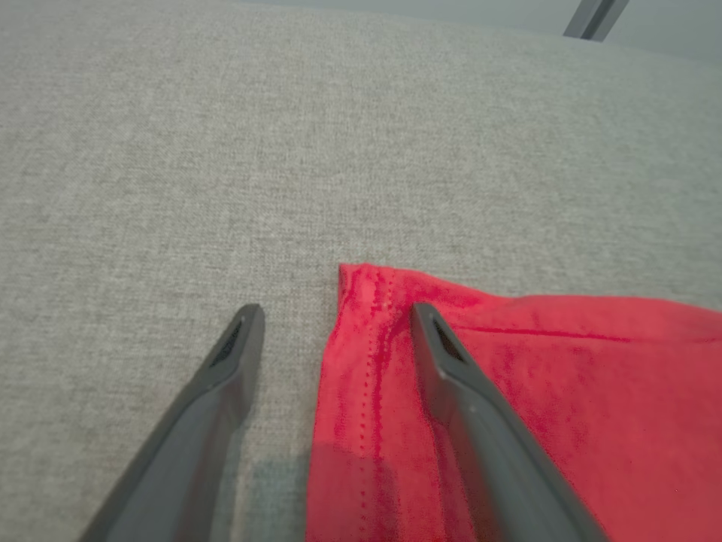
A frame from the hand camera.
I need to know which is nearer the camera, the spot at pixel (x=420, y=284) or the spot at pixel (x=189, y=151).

The spot at pixel (x=420, y=284).

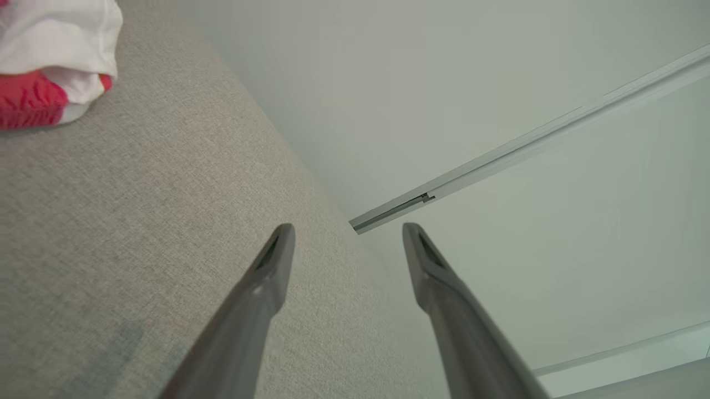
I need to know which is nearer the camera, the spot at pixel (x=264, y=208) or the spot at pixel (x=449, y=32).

The spot at pixel (x=264, y=208).

